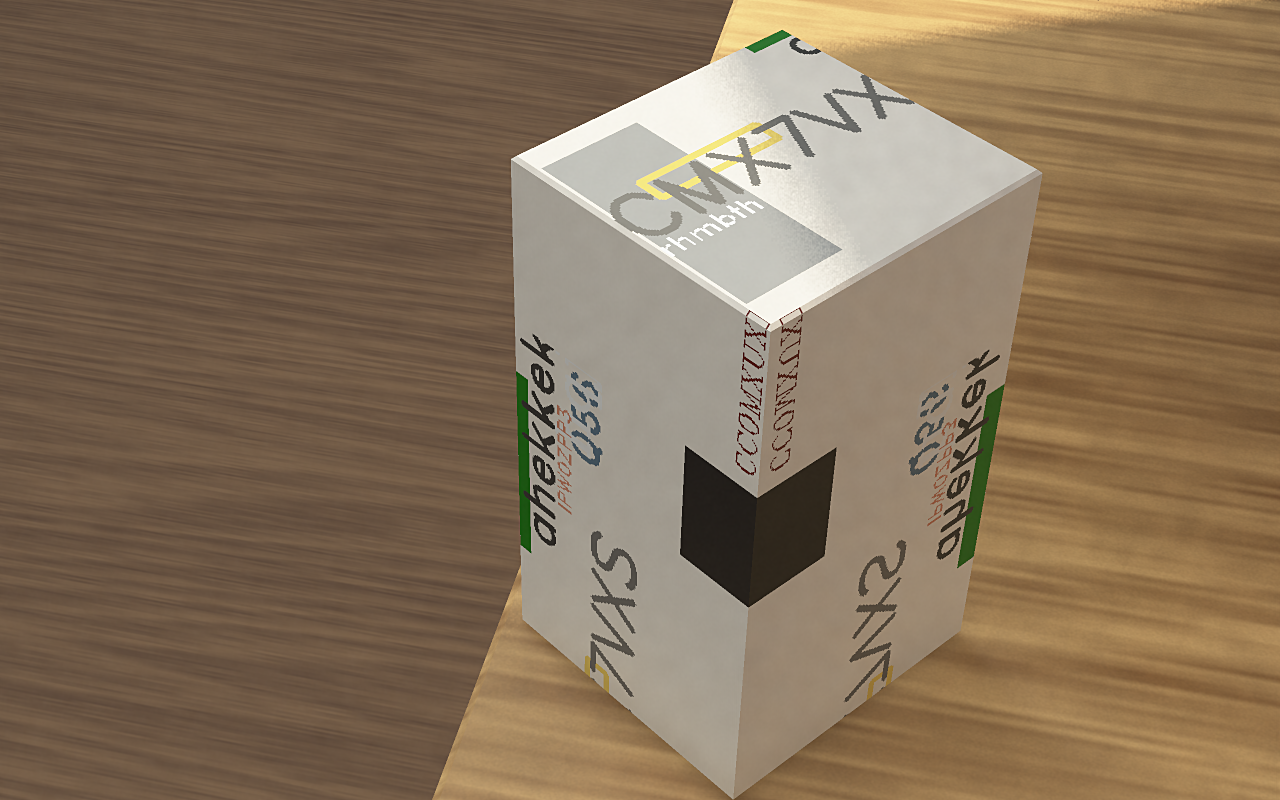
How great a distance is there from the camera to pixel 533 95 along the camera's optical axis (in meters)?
2.01

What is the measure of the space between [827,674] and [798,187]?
0.355 feet

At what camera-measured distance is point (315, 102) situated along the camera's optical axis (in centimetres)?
199.3

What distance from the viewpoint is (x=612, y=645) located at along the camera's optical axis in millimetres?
429

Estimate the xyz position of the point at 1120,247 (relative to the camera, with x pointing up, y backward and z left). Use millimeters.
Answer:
(43, -569, -134)

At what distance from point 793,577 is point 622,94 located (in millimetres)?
1662

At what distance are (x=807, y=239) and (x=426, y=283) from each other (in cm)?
143.7

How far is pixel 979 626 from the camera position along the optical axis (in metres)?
0.46

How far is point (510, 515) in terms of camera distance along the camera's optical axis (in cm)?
155.7

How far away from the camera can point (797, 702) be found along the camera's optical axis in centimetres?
41.7

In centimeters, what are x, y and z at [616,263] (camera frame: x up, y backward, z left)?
(2.4, -36.4, 0.4)

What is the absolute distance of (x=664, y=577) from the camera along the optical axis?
1.312 feet

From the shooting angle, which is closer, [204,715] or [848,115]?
[848,115]

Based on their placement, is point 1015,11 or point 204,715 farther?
point 204,715

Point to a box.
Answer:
[759, 393]

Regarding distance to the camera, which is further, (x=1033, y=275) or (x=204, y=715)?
(x=204, y=715)

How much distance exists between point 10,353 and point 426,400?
354mm

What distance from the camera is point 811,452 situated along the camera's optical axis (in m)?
0.37
